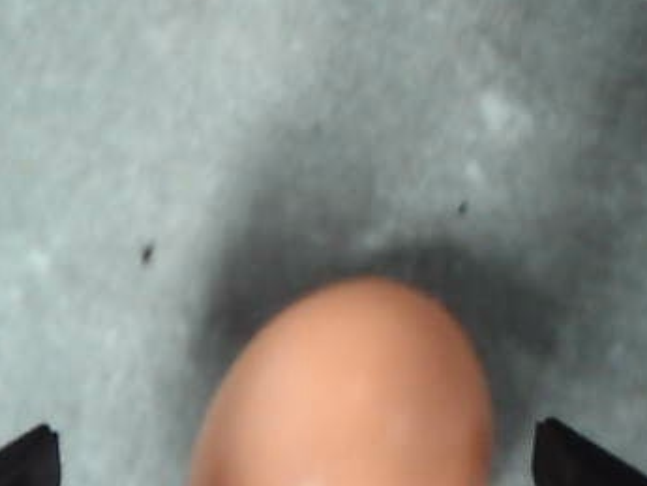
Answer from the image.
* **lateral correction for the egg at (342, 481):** right 0.2in
